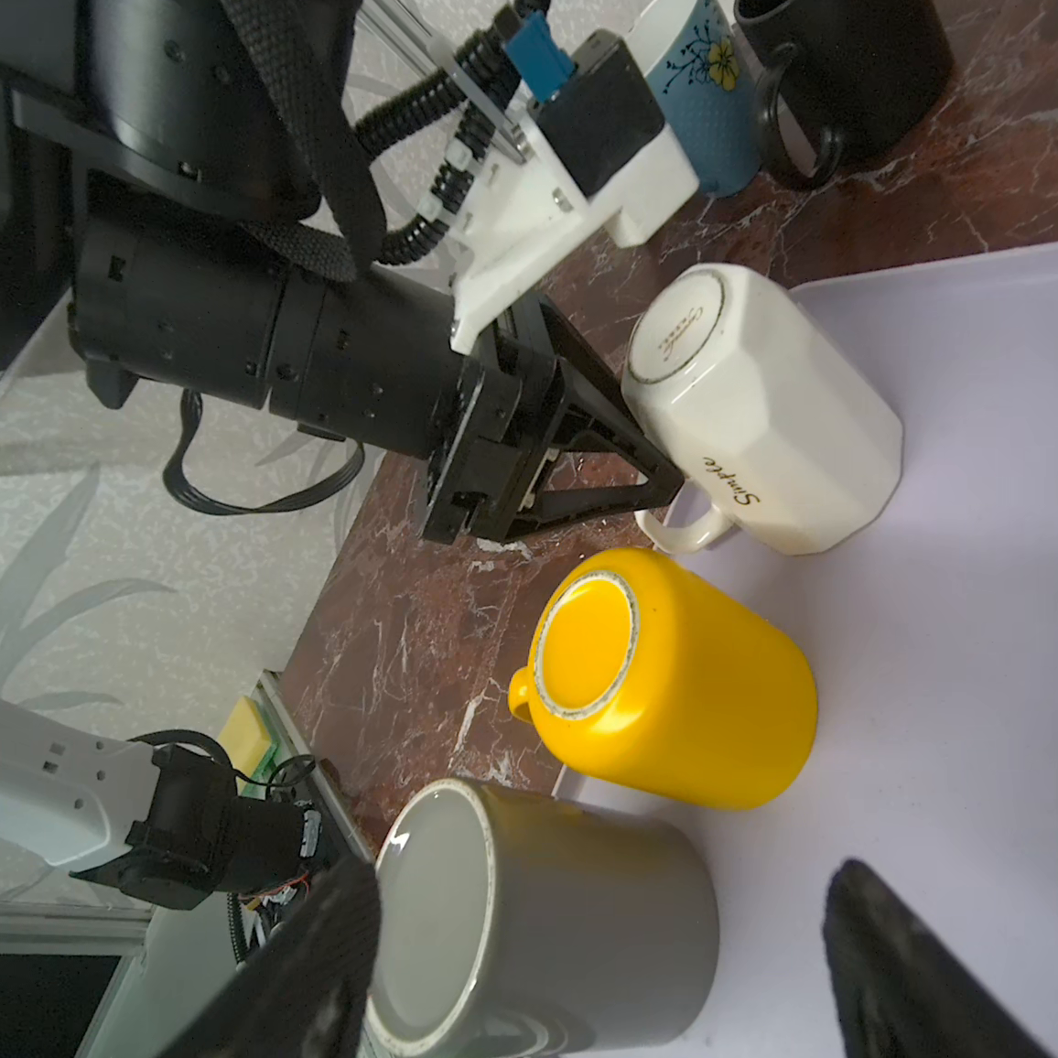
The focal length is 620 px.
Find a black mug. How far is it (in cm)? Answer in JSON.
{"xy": [849, 41], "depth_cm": 30.9}
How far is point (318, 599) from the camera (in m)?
0.728
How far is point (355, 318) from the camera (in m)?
0.193
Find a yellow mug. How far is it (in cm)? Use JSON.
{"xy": [666, 690], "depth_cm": 19.7}
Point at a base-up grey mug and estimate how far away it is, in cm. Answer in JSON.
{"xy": [551, 911], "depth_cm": 19.5}
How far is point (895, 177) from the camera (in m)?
0.339
